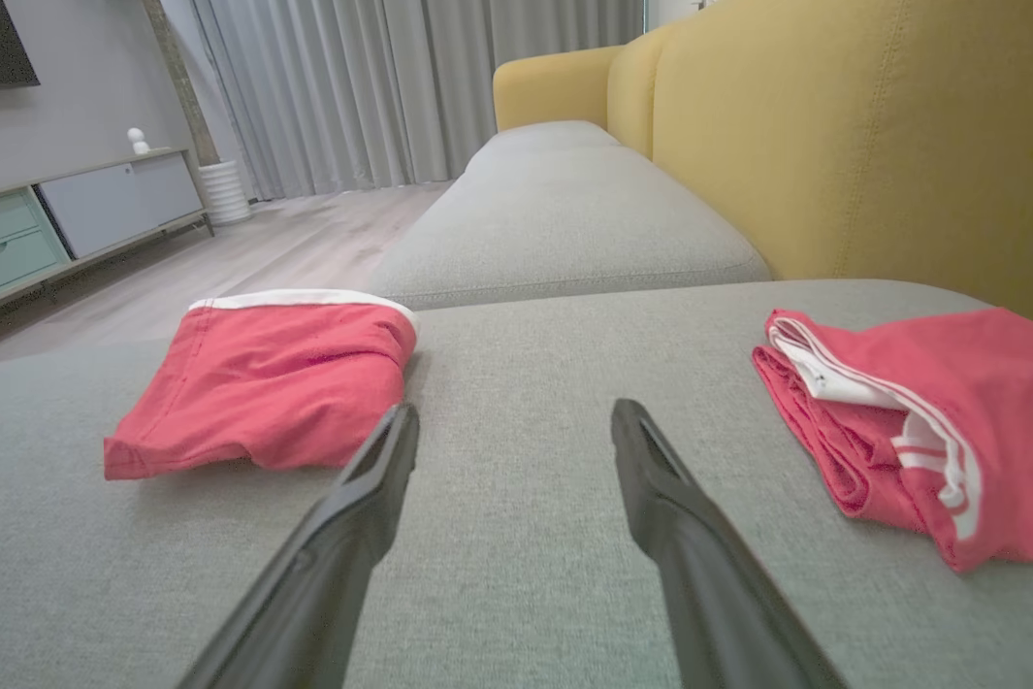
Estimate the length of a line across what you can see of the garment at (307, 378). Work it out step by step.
Physical span ≈ 14.8 cm
Opposite edges: (147, 387), (402, 373)
Span in pixels = √((402 - 147)² + (387 - 373)²) = 255 px
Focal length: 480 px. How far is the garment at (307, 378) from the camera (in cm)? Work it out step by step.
Distance = focal length · physical span / span in pixels = 480 · 14.8 / 255 = 27.9 cm
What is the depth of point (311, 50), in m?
3.158
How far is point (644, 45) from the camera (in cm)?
156.6
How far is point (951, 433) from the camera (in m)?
0.181
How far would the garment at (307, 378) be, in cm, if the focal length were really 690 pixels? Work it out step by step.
Distance = focal length · physical span / span in pixels = 690 · 14.8 / 255 = 40.0 cm
